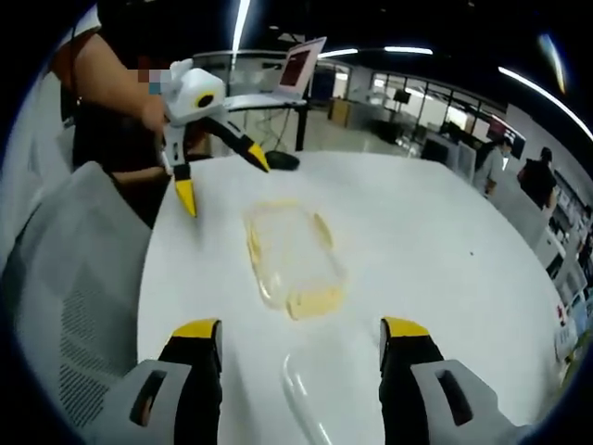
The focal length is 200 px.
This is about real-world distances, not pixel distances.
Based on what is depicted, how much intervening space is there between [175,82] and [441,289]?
0.467m

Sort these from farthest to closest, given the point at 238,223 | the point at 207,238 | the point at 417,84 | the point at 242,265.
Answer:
the point at 417,84, the point at 238,223, the point at 207,238, the point at 242,265

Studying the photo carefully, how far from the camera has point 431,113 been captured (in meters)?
3.605

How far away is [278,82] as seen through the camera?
2.236 feet

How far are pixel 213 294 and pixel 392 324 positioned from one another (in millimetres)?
193

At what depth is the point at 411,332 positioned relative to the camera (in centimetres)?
7.7

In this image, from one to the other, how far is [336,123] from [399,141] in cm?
172.6

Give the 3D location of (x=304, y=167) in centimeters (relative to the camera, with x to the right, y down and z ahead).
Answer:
(1.4, -15.5, 49.0)

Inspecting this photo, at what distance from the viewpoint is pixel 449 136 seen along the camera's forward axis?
3.409 m

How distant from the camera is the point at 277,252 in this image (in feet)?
0.874

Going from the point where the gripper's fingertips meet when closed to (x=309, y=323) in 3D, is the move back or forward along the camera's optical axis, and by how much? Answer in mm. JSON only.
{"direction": "forward", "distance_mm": 69}

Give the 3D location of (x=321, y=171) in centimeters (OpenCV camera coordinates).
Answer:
(5.5, -14.0, 47.9)

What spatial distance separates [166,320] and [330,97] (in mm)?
6093

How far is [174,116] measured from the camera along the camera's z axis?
0.591ft

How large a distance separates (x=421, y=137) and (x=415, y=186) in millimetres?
4909

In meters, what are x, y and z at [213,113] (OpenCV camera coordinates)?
(-0.124, -0.165, 0.230)

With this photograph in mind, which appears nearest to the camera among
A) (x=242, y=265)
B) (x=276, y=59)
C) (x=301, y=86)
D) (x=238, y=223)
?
(x=242, y=265)

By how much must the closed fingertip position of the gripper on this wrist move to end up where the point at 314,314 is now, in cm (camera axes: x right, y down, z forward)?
(0.6, 4.2, 7.6)

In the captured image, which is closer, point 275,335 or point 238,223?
point 275,335

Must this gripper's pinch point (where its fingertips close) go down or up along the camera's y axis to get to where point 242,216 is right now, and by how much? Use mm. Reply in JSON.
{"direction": "up", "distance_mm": 74}

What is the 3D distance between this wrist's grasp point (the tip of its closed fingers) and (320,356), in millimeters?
86

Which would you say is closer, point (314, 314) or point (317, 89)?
point (314, 314)

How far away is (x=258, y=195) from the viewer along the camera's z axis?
369 mm

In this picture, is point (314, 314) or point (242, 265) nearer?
point (314, 314)

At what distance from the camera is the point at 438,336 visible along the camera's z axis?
179mm

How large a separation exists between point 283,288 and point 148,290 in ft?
0.590

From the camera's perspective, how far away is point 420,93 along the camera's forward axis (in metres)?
3.590
